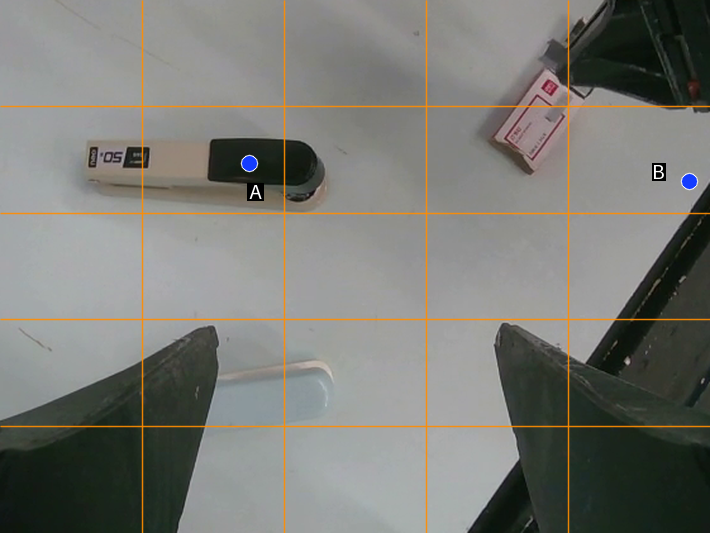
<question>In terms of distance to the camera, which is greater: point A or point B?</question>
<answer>Point B is deeper.</answer>
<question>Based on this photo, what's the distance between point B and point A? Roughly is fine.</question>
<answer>Just about 13 inches.</answer>
